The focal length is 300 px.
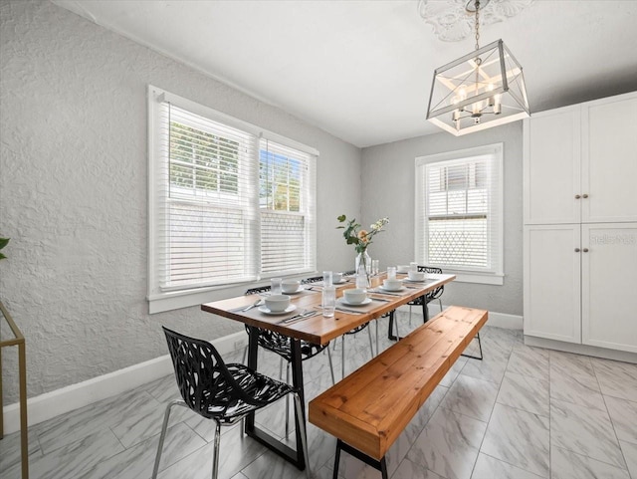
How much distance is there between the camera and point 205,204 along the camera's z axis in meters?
2.82

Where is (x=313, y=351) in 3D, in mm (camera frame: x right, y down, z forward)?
(-39, 796, 2123)

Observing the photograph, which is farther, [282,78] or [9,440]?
[282,78]

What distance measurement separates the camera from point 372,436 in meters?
1.13

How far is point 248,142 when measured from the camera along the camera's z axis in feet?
10.6

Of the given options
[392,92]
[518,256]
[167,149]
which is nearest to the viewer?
[167,149]

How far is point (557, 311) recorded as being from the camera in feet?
10.2

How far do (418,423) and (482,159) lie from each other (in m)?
3.53

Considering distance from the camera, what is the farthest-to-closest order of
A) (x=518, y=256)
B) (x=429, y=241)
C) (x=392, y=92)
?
(x=429, y=241)
(x=518, y=256)
(x=392, y=92)

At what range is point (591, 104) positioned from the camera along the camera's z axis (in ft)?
9.56

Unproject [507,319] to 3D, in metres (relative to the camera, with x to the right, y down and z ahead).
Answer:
(2.44, 1.03, 3.84)

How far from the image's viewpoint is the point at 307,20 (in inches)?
84.9

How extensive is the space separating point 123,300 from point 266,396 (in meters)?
1.59

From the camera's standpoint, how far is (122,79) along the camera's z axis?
230 cm

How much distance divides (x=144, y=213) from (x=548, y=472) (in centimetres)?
307

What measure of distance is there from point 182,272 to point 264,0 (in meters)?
2.18

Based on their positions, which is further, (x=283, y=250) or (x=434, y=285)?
(x=283, y=250)

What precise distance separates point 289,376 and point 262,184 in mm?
2031

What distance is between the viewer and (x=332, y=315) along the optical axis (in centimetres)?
157

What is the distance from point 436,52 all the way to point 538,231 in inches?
84.7

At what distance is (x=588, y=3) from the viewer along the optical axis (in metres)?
1.98

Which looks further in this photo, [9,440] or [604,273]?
[604,273]

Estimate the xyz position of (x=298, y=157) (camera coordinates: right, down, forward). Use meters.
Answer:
(-0.27, -1.07, 3.90)
